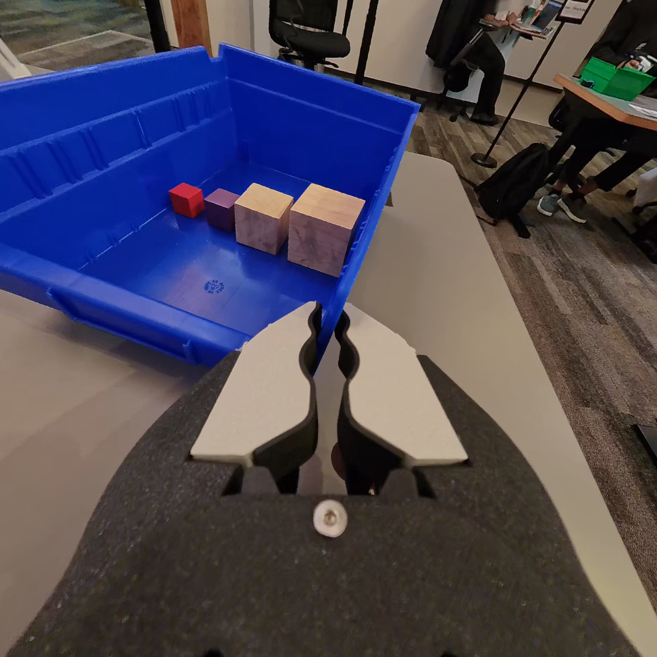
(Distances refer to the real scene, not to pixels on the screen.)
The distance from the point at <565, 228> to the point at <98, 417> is 278 cm.
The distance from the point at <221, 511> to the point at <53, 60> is 381 cm.
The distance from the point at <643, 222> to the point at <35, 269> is 369 cm.
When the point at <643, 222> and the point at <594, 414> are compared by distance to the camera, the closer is the point at <594, 414>.
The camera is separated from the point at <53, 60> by 224 cm.
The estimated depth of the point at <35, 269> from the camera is 13 cm.
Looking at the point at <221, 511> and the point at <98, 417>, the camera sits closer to the point at <221, 511>.
